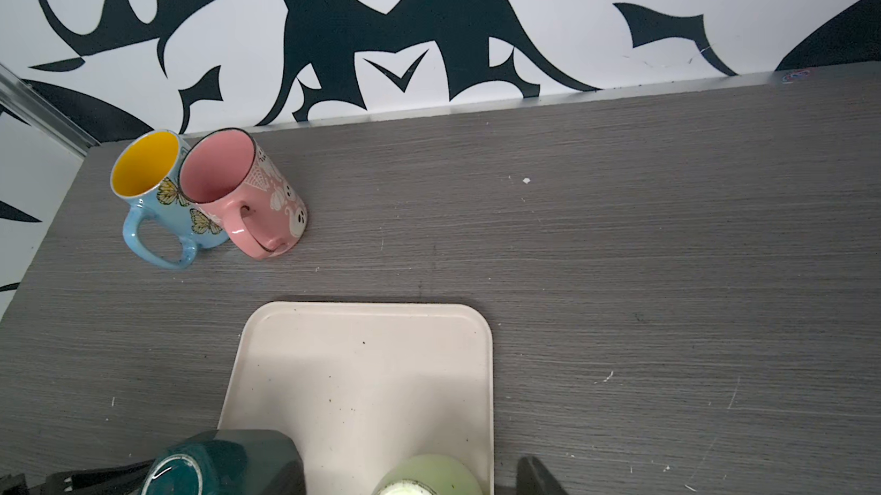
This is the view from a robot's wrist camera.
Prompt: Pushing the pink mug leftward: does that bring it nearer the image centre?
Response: No.

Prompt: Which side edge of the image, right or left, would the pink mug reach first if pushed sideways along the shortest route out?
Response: Left.

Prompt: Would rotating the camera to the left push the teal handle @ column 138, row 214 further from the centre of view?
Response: No.

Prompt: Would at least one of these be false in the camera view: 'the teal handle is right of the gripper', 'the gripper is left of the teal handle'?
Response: Yes.

